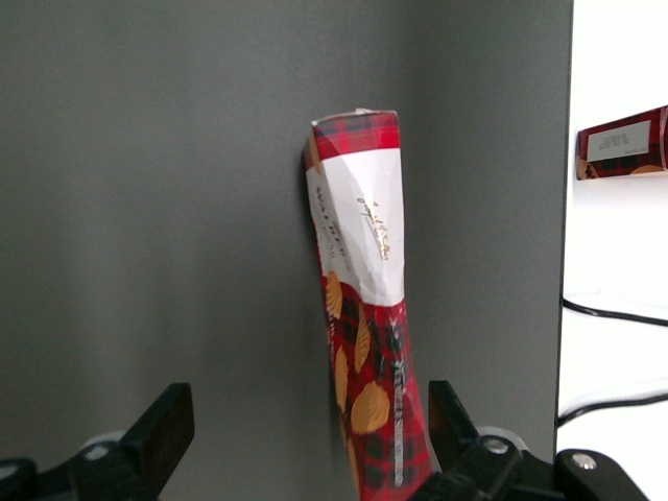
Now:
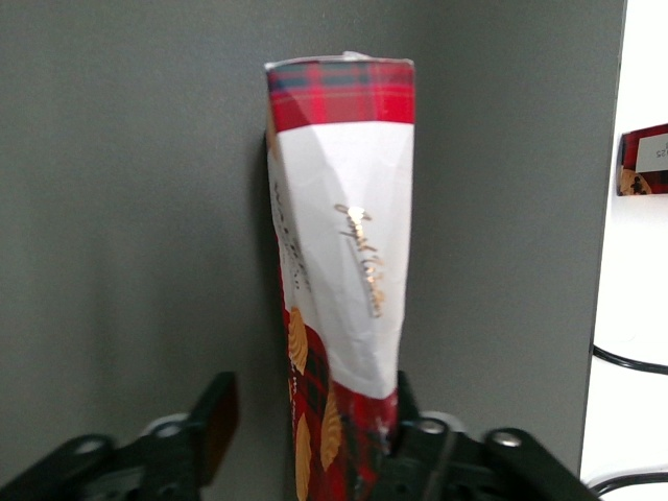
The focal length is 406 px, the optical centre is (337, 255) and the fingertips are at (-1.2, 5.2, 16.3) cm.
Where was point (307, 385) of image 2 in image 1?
[342, 324]
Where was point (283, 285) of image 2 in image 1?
[321, 258]
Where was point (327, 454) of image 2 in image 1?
[360, 361]
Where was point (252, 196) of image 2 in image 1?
[296, 196]
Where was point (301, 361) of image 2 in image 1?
[337, 309]
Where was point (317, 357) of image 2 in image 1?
[350, 301]
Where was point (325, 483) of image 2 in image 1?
[359, 379]
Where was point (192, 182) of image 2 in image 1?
[253, 189]
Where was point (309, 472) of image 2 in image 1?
[347, 381]
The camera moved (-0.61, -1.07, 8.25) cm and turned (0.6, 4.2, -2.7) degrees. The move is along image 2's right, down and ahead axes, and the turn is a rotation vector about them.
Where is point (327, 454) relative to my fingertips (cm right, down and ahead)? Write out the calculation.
In image 1: (360, 361)
Lens distortion: small
With the camera's turn undone = (360, 361) rotated by (-0.6, -4.2, 2.7) degrees = (325, 366)
Parallax in y = 366 - 454 = -88 px
Pixels from centre = 366 - 255 = 111 px
Depth = (focal length * move down - pixels from centre * move ahead) / parallax = (406 * (-1.07) - 111 * 8.25) / (-88) = (-434.42 - 915.75) / (-88) = -1350.17 / (-88) = 15.3 cm
Right of the camera = (x - centre x) * depth / focal length = (327 - 337) * 15.3 / 406 = -0.4 cm
Down from the camera = (y - centre y) * depth / focal length = (454 - 255) * 15.3 / 406 = 7.5 cm
Offset = (right, down, depth) - fingertips = (-0.4, 7.5, 15.3) - (-1.2, 5.2, 16.3) = (0.8, 2.3, -1.0) cm
Between the fingers? no
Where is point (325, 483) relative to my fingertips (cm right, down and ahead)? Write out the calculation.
In image 1: (359, 379)
Lens distortion: small
With the camera's turn undone = (359, 379) rotated by (-0.6, -4.2, 2.7) degrees = (323, 384)
Parallax in y = 384 - 483 = -99 px
Pixels from centre = 384 - 255 = 129 px
Depth = (focal length * move down - pixels from centre * move ahead) / parallax = (406 * (-1.07) - 129 * 8.25) / (-99) = (-434.42 - 1064.25) / (-99) = -1498.67 / (-99) = 15.1 cm
Right of the camera = (x - centre x) * depth / focal length = (325 - 337) * 15.1 / 406 = -0.4 cm
Down from the camera = (y - centre y) * depth / focal length = (483 - 255) * 15.1 / 406 = 8.5 cm
Offset = (right, down, depth) - fingertips = (-0.4, 8.5, 15.1) - (-1.2, 5.2, 16.3) = (0.8, 3.3, -1.2) cm
Between the fingers? no
